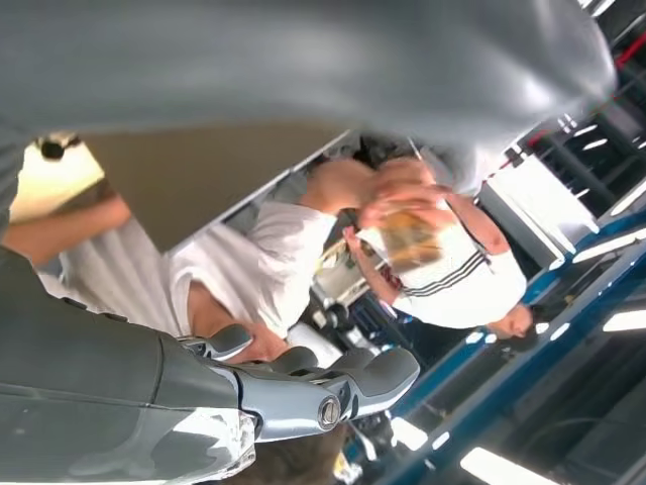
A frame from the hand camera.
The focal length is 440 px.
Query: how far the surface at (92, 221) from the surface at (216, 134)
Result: 35.3cm
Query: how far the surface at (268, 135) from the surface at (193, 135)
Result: 7.2cm
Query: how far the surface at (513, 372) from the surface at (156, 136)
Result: 384.1cm
